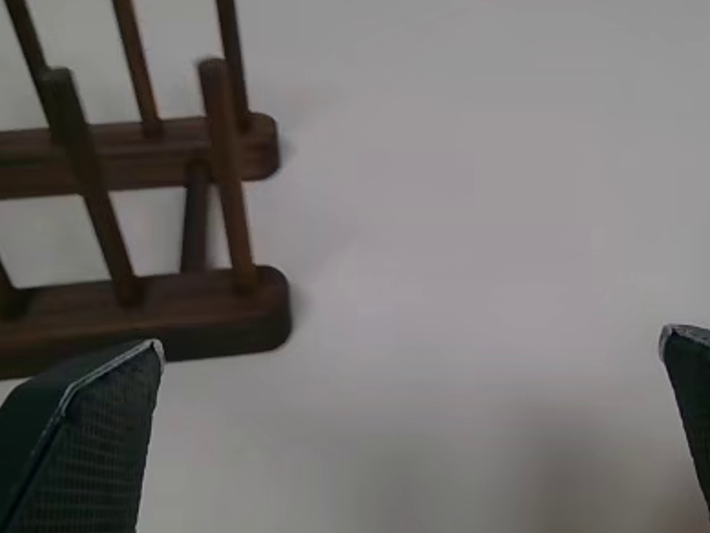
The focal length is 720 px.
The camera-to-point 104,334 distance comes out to 22.5 cm.
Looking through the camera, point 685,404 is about 9.6 cm away.
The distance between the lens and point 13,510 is 5.9 cm.
